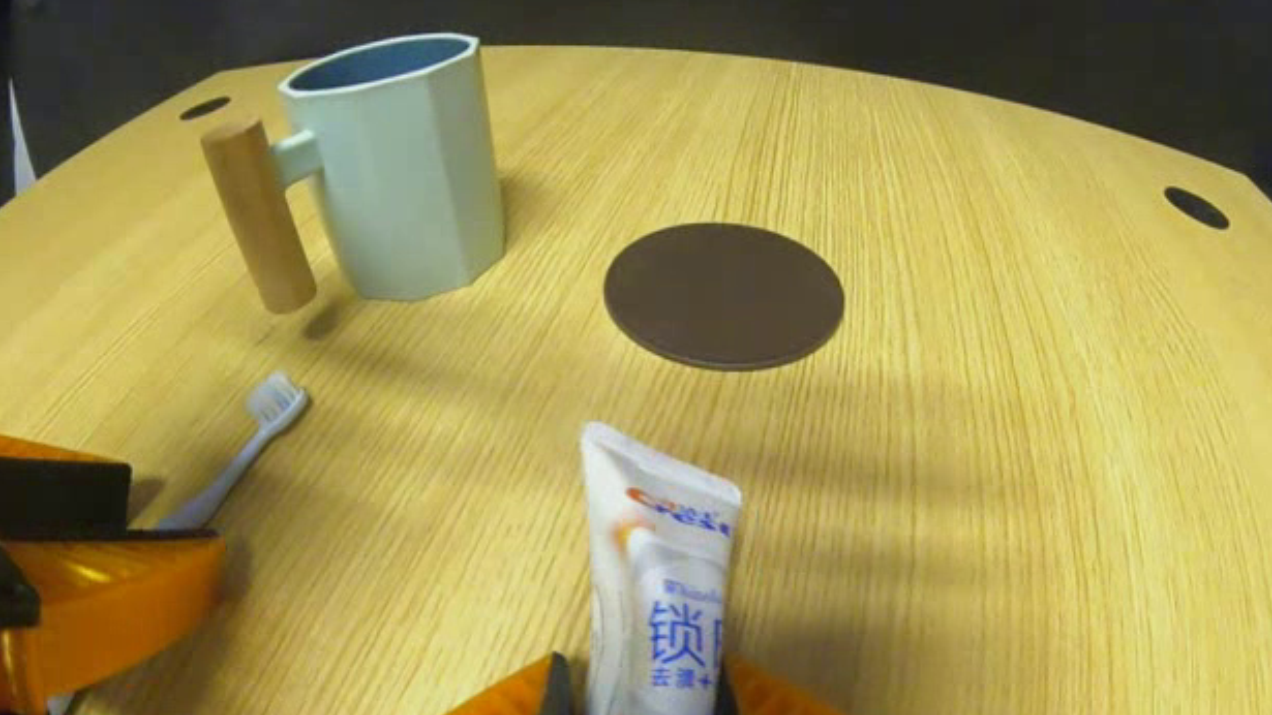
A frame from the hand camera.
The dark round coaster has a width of 8.9 centimetres.
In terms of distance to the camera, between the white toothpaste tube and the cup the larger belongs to the cup.
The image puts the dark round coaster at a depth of 23.7 centimetres.
